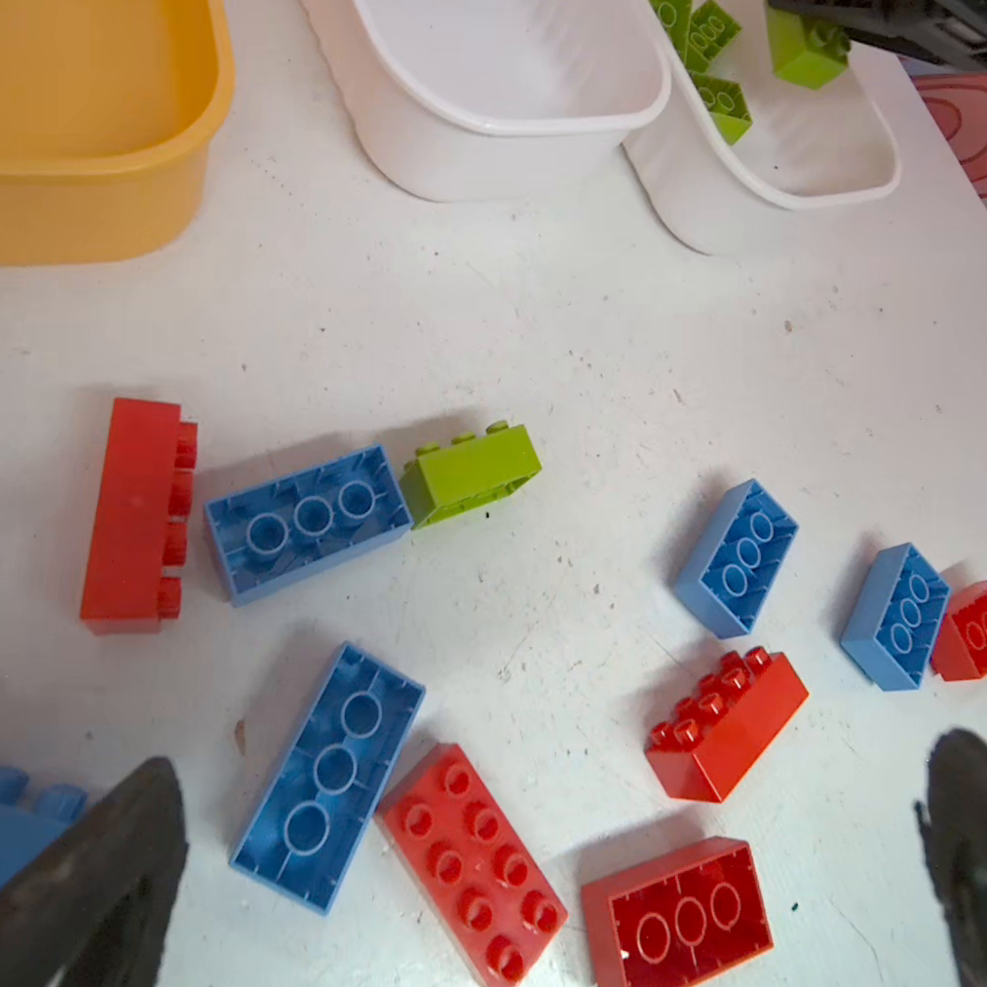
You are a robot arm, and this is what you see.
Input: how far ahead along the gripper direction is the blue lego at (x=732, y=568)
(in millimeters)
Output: 170 millimeters
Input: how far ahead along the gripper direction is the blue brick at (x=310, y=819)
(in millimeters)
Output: 67 millimeters
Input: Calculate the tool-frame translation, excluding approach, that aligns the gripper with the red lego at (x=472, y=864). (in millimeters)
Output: left by 8 millimeters, then down by 123 millimeters
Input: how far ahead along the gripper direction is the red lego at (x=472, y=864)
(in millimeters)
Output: 67 millimeters
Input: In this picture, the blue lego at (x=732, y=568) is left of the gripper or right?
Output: right
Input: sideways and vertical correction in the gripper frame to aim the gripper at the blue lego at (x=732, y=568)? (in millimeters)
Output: right by 105 millimeters, then down by 95 millimeters
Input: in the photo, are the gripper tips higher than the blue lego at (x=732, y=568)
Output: no
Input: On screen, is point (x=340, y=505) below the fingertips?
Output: no
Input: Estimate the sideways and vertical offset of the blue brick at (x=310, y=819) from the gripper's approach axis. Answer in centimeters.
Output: left by 5.6 centimeters, then down by 10.1 centimeters
